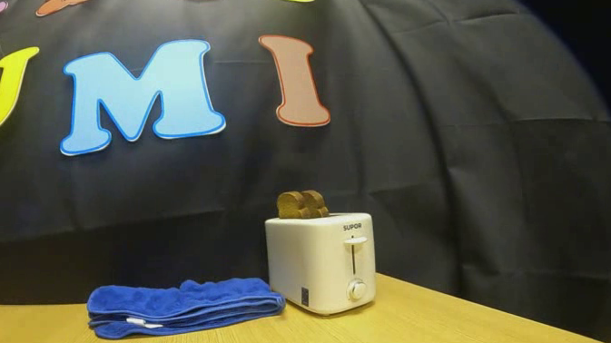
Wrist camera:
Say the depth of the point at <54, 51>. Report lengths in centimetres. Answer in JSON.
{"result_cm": 52.0}
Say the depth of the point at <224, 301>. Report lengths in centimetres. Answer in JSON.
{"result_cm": 39.1}
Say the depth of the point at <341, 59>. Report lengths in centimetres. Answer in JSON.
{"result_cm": 87.6}
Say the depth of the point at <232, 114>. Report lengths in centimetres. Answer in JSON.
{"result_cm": 65.3}
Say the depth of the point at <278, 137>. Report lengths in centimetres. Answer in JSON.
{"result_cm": 69.6}
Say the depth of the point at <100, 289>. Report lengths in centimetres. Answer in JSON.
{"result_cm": 38.6}
